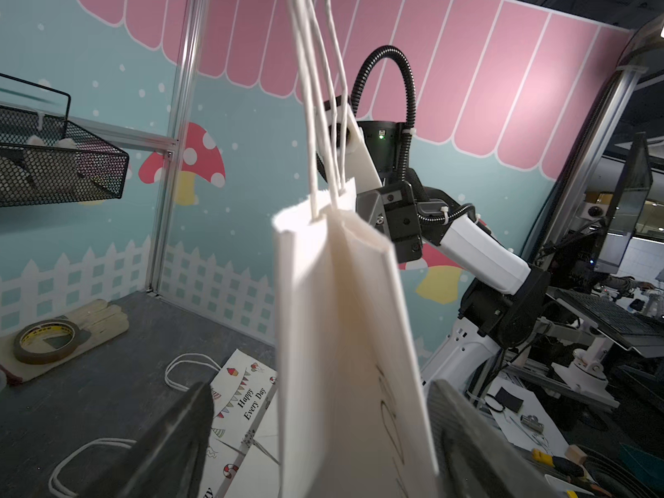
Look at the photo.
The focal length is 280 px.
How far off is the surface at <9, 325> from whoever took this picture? ~0.526 m
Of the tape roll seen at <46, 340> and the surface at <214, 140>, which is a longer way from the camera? The surface at <214, 140>
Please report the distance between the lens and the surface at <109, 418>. ~0.467 m
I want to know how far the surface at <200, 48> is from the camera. ~0.737 m
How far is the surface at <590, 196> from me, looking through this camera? ~0.710 m
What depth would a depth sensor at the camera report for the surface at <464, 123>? ~0.681 m
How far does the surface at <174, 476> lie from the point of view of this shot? ~0.068 m
